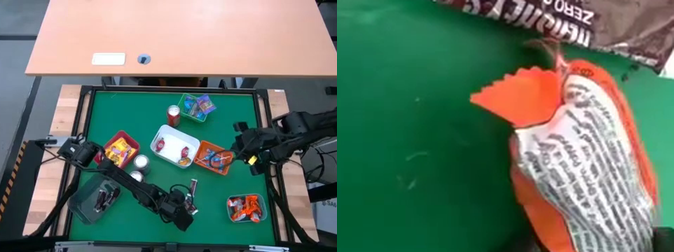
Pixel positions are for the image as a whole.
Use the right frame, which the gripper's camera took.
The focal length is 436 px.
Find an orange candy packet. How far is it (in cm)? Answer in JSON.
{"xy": [584, 181], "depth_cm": 8.6}
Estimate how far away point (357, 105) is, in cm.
8.5
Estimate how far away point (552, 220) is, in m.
0.090
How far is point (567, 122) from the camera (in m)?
0.084
